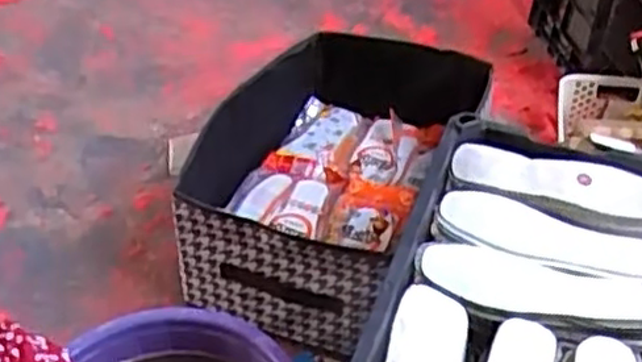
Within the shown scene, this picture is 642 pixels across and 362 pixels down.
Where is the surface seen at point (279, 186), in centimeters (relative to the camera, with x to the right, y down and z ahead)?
(-5.8, 0.7, 116.6)

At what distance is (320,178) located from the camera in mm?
1175

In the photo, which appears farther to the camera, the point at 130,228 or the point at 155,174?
the point at 155,174

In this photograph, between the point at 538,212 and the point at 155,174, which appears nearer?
the point at 538,212

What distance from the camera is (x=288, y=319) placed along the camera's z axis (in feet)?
3.288

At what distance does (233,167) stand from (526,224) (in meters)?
0.489

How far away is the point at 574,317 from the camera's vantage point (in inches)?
29.64

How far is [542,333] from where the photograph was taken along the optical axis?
0.746m

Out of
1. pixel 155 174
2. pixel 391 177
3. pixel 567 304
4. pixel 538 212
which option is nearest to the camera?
pixel 567 304

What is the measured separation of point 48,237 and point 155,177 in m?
0.195

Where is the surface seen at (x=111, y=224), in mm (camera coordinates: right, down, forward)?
(-304, 63, 1216)

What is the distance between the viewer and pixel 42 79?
4.965 ft

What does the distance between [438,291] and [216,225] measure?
306 mm

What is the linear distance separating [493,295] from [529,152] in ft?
0.646

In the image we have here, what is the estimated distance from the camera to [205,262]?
102.1 cm

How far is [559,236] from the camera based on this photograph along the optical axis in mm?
834

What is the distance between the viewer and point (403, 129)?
1.262 m

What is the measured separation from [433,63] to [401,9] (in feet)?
1.495

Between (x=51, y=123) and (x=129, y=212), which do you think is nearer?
(x=129, y=212)

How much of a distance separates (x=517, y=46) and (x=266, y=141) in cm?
56.7

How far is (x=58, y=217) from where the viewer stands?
123.1 centimetres

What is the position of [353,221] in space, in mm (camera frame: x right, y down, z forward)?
(42, 53, 1081)

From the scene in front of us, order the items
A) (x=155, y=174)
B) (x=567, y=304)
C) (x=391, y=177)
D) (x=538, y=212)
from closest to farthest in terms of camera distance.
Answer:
1. (x=567, y=304)
2. (x=538, y=212)
3. (x=391, y=177)
4. (x=155, y=174)
